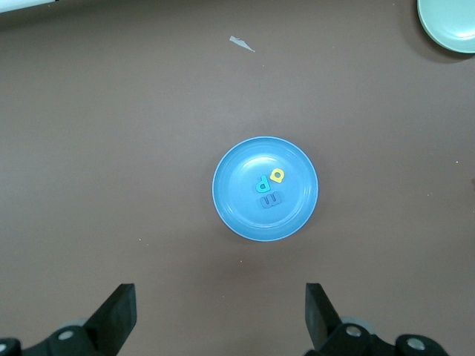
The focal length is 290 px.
Work out how much the end effector should move sideways and vertically to point at the blue plate at pixel (264,181). Use millimeters. Use a full sentence.
Aiming the tool tip at the blue plate at pixel (264,181) without moving forward requires 57 millimetres right and 28 millimetres up.

Tell me the distance from the viewpoint to the blue plate at pixel (264,181). Use millimeters. Use a full sentence.
The blue plate at pixel (264,181) has a depth from the camera of 549 millimetres.

